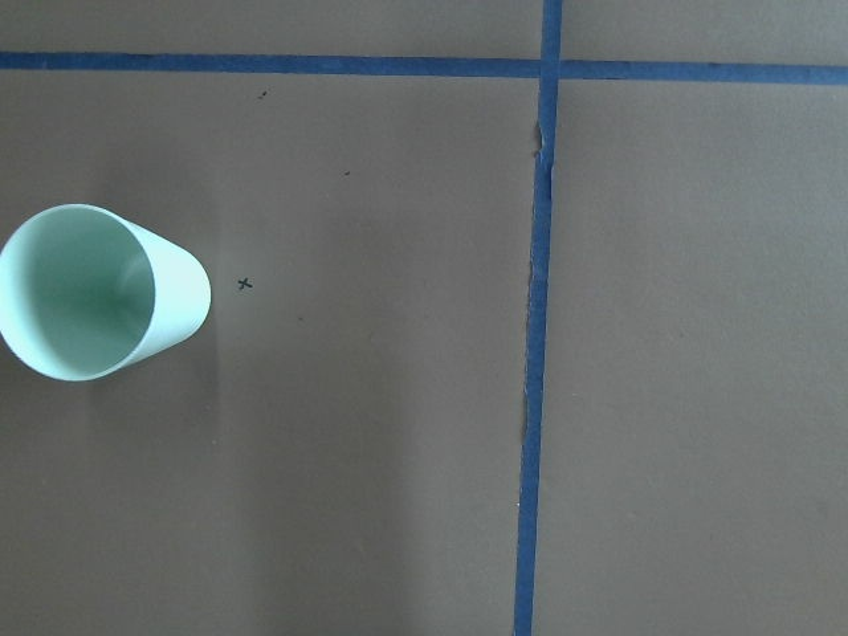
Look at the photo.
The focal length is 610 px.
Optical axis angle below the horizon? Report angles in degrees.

86 deg.

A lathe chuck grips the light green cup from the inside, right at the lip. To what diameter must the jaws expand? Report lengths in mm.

70 millimetres.

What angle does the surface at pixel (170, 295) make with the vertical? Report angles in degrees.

7 deg.

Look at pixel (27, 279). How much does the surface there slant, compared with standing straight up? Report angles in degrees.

9 deg.

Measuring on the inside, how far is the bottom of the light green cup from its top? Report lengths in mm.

79 millimetres.

